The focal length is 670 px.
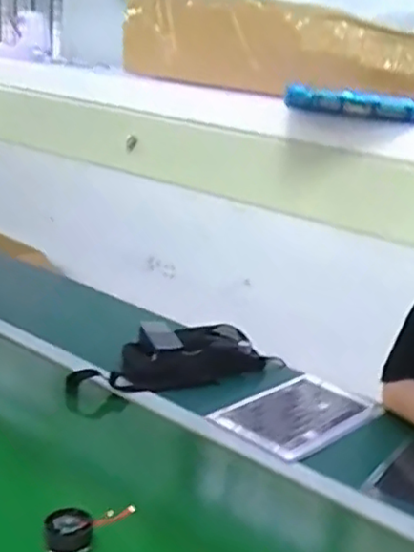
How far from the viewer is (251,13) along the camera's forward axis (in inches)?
20.41

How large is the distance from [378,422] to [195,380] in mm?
328

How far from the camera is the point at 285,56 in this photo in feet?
1.70

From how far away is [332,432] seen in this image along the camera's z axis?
1.05 metres

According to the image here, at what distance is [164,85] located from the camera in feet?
1.64

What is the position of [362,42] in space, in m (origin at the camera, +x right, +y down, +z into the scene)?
(0.110, -0.163, 0.487)

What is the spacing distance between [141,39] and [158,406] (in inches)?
27.04

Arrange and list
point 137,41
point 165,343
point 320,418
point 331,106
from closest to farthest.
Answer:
point 331,106 → point 137,41 → point 320,418 → point 165,343

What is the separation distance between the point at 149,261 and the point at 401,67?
8.121 feet

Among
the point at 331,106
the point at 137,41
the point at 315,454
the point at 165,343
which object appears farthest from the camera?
the point at 165,343

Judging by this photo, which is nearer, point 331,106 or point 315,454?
point 331,106

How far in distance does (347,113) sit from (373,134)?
0.65 inches

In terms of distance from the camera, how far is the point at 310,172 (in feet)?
1.20

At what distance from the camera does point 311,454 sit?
987 millimetres

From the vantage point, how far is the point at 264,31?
1.704 feet

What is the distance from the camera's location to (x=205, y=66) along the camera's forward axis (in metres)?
0.58

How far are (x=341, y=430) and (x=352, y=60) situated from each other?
713 mm

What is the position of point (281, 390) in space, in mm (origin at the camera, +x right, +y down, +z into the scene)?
(127, 194, 1116)

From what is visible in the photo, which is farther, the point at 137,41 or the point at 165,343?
the point at 165,343

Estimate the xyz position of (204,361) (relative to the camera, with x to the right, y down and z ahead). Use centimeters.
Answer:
(-0.4, 16.0, 123.4)

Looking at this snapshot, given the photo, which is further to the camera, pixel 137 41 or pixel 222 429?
pixel 222 429

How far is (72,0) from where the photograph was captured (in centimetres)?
230.1

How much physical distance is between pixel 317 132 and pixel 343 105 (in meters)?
0.02
